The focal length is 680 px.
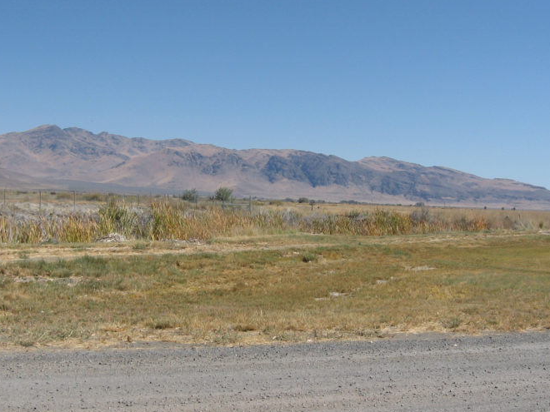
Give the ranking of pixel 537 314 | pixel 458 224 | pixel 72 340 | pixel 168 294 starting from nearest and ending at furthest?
pixel 72 340
pixel 537 314
pixel 168 294
pixel 458 224

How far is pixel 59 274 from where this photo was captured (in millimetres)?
17978

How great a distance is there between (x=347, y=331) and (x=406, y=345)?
1273 millimetres

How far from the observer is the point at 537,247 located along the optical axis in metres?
34.0

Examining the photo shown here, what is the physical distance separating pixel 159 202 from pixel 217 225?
431 centimetres

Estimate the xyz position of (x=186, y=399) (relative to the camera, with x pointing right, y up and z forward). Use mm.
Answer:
(-864, -1885, 6558)

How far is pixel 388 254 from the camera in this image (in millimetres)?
27533

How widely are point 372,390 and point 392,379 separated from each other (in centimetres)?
53

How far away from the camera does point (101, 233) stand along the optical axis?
31546mm

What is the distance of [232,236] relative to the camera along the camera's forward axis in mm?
33100

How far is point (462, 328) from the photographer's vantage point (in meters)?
10.6

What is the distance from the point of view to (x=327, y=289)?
57.2 ft

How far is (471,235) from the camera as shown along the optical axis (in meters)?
39.9

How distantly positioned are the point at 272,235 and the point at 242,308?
2114 cm

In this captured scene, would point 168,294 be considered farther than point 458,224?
No

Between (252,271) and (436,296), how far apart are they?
7529 millimetres

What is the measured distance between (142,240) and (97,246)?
3162mm

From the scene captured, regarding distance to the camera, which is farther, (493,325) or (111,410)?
(493,325)

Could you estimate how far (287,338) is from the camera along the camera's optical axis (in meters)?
9.64

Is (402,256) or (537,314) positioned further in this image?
(402,256)

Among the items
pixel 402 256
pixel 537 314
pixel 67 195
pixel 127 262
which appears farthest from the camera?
pixel 67 195

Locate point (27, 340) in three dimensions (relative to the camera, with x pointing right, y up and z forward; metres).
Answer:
(-3.32, -1.81, 9.06)

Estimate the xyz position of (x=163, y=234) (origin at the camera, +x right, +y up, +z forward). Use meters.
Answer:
(-5.46, -1.40, 33.20)
